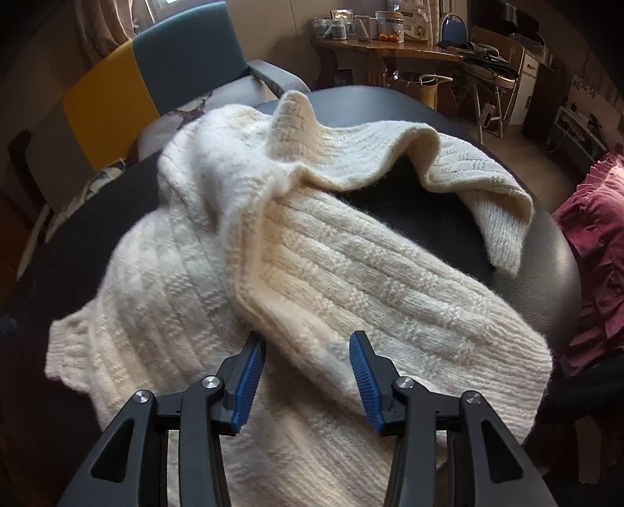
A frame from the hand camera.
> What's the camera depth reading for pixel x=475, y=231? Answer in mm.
188mm
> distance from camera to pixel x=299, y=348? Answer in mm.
111mm
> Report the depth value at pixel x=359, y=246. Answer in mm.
138mm
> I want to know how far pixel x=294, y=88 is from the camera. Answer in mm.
462mm
